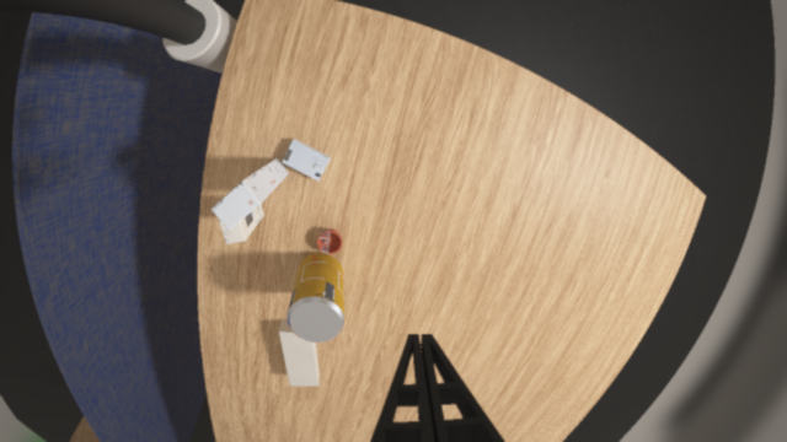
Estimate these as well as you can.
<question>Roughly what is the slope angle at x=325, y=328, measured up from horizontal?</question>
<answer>0°.</answer>
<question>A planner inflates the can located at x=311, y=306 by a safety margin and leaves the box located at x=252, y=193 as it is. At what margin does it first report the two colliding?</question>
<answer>0.107 m.</answer>
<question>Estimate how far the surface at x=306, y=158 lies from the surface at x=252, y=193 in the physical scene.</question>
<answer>0.135 m.</answer>
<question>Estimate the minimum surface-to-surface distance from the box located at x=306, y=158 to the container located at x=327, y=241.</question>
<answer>0.068 m.</answer>
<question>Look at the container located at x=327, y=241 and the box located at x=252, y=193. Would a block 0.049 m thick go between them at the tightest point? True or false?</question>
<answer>True.</answer>
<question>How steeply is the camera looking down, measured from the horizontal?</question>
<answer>69°.</answer>
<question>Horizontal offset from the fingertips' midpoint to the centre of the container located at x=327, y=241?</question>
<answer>0.101 m.</answer>
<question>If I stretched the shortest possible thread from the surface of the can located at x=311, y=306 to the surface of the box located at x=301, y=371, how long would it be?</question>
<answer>0.055 m.</answer>
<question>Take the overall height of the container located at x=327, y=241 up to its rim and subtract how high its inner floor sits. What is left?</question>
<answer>0.012 m.</answer>
